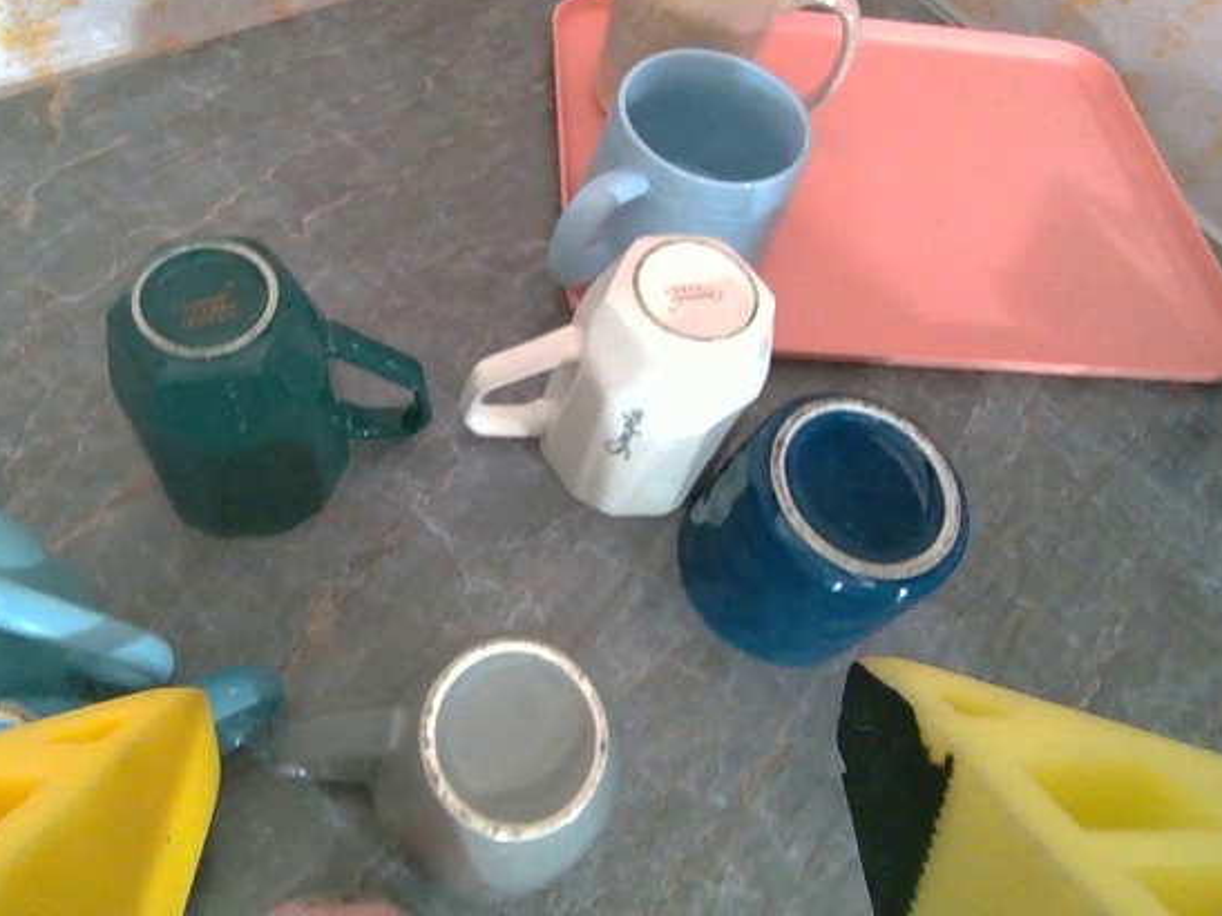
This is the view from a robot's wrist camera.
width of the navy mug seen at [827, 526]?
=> I'd estimate 8.0 centimeters.
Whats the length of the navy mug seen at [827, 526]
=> 11.4 centimeters.
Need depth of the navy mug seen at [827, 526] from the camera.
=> Somewhere near 30.4 centimeters.
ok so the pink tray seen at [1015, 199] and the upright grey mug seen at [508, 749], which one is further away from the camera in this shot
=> I'd go with the pink tray.
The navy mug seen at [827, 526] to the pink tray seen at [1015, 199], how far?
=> roughly 33.0 centimeters
